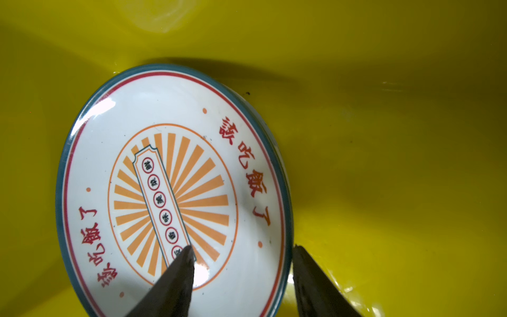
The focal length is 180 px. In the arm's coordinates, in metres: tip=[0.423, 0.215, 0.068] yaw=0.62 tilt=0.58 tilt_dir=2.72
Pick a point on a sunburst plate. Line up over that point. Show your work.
Sunburst plate: at (169, 192)
Where the gripper would land: (252, 240)
Offset right in the image ≈ -0.069 m
Offset up in the image ≈ 0.024 m
Image right, in the arm's axes = (cos(yaw), sin(yaw)) = (cos(0.62), sin(0.62)) = (0.814, 0.581)
Image up, in the arm's axes = (-sin(yaw), cos(yaw)) = (-0.581, 0.814)
Move = offset right × image right + offset up × image up = -0.069 × (0.814, 0.581) + 0.024 × (-0.581, 0.814) = (-0.070, -0.021) m
New position = tip + move = (0.423, 0.215) + (-0.070, -0.021) = (0.353, 0.194) m
Length of the move = √((-0.070)² + (-0.021)²) = 0.073 m
Already lined up (within 0.02 m)? 0.073 ≥ 0.02, so no
